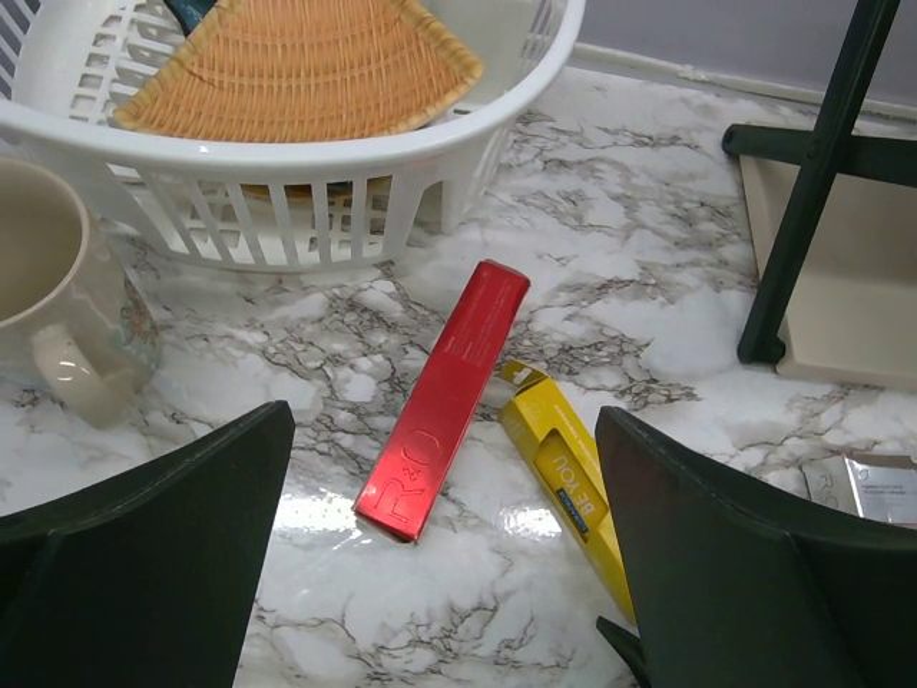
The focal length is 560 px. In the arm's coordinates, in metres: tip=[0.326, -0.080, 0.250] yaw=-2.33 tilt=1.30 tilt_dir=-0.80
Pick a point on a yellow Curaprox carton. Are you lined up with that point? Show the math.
Yellow Curaprox carton: at (539, 419)
Spot straight below the gripper: (396, 517)
Gap right in the picture ≈ 0.089 m
Gap up in the picture ≈ 0.063 m
Picture right, in the arm's axes = (cos(yaw), sin(yaw)) = (cos(-2.33), sin(-2.33)) = (-0.688, -0.725)
Picture up, in the arm's axes = (-sin(yaw), cos(yaw)) = (0.725, -0.688)
Move = gap right × picture right + gap up × picture up = 0.089 × (-0.688, -0.725) + 0.063 × (0.725, -0.688) = (-0.016, -0.108) m
Target = tip + move = (0.326, -0.080) + (-0.016, -0.108) = (0.310, -0.188) m
Length of the move = √((-0.016)² + (-0.108)²) = 0.109 m
Lined up (within 0.02 m)? 0.109 ≥ 0.02, so no
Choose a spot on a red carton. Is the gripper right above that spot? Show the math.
Red carton: at (396, 500)
Spot straight below the gripper: (396, 517)
Gap right in the picture ≈ -0.001 m
Gap up in the picture ≈ 0.009 m
Picture right, in the arm's axes = (cos(yaw), sin(yaw)) = (cos(-2.33), sin(-2.33)) = (-0.688, -0.725)
Picture up, in the arm's axes = (-sin(yaw), cos(yaw)) = (0.725, -0.688)
Move = gap right × picture right + gap up × picture up = -0.001 × (-0.688, -0.725) + 0.009 × (0.725, -0.688) = (0.007, -0.005) m
Target = tip + move = (0.326, -0.080) + (0.007, -0.005) = (0.333, -0.085) m
Length of the move = √(0.007² + (-0.005)²) = 0.009 m
Lined up (within 0.02 m)? 0.009 < 0.02, so yes
